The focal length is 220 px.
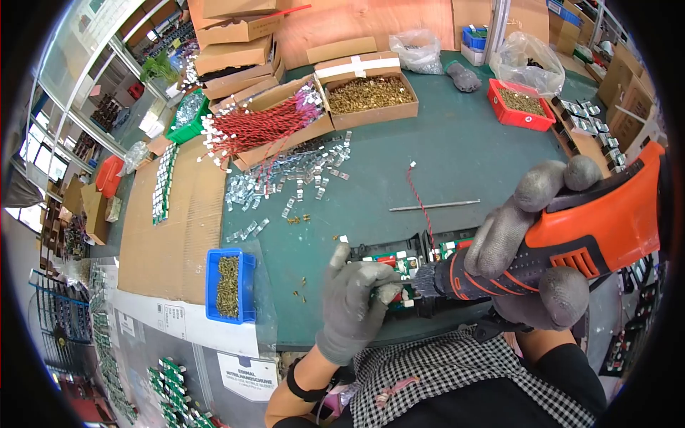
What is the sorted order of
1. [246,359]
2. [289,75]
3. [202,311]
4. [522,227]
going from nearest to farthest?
[522,227]
[246,359]
[202,311]
[289,75]

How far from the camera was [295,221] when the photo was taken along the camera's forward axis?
1.438 feet

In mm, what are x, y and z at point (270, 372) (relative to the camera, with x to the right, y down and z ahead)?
(-136, 330, 326)

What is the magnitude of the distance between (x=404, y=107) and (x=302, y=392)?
1.899 feet

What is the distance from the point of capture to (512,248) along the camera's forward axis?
8.9cm

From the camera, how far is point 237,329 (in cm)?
37.0

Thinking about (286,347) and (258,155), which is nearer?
(286,347)

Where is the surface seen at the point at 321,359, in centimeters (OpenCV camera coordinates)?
(-2.4, 20.7, 24.1)

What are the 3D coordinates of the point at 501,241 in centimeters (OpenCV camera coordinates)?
(8.6, 1.9, 9.2)

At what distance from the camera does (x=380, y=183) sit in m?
0.430

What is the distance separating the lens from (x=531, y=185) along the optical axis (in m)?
0.069

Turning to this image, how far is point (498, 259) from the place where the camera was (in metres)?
0.092

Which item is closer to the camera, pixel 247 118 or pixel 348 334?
pixel 348 334

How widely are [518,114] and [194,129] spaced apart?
37.75 inches

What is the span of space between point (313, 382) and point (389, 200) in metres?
0.340

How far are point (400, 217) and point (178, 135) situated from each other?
0.763 metres

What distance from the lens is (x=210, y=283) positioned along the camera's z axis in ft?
1.233

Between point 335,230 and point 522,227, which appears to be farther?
point 335,230

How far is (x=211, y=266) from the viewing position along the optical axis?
1.286 ft

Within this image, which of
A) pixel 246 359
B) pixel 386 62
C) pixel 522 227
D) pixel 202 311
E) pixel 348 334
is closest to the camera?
pixel 522 227

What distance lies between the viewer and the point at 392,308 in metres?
0.307

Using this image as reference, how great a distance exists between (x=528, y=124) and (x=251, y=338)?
0.841 meters

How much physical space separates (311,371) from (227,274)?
267 millimetres
